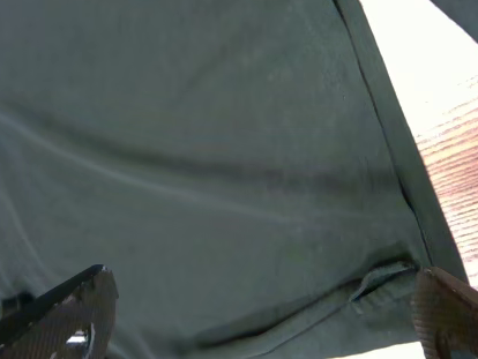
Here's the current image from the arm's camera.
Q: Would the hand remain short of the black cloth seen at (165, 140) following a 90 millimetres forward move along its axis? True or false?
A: True
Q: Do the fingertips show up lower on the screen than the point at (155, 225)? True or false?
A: True
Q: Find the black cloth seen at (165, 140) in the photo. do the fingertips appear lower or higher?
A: Lower
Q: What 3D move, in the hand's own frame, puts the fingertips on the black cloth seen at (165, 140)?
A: 74 millimetres to the left, then 39 millimetres down, then 185 millimetres forward
